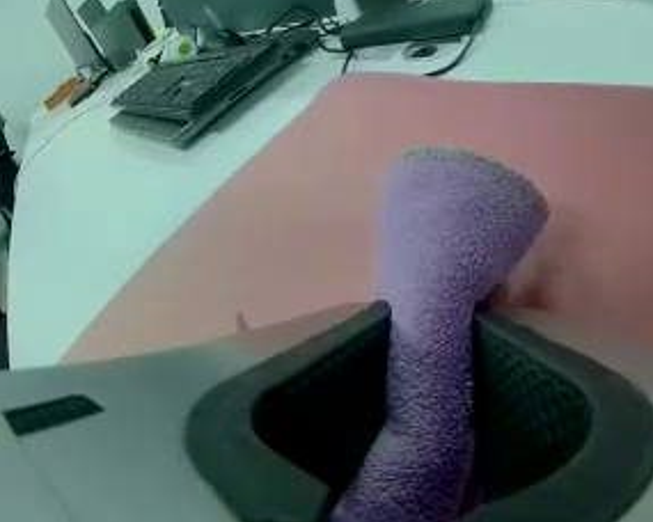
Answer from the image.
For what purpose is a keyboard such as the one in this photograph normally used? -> Typing on a computer
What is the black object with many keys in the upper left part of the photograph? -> A keyboard
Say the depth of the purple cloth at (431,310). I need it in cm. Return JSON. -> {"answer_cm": 9.2}
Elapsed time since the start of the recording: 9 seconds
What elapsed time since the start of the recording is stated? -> 9 seconds
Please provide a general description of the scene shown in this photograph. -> The photograph shows a white desk partly covered by a flat pink surface, above which a gripper holds a fuzzy purple item. Computer equipment, including a keyboard, stands towards the back of the desk, with some cables lying nearby.
